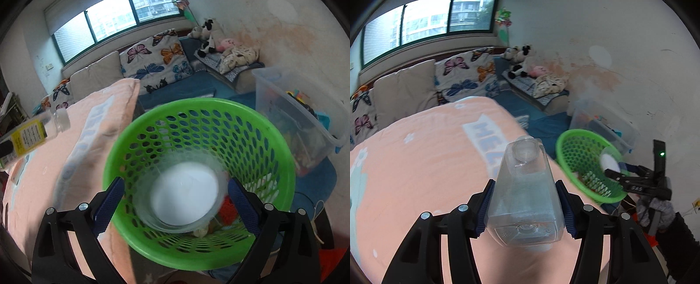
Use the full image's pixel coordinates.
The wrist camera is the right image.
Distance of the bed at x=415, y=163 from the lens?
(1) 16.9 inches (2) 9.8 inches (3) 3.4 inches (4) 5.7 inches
2
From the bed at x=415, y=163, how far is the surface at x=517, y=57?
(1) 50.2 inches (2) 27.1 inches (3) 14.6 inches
1
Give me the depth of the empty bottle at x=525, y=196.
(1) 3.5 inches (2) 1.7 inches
1
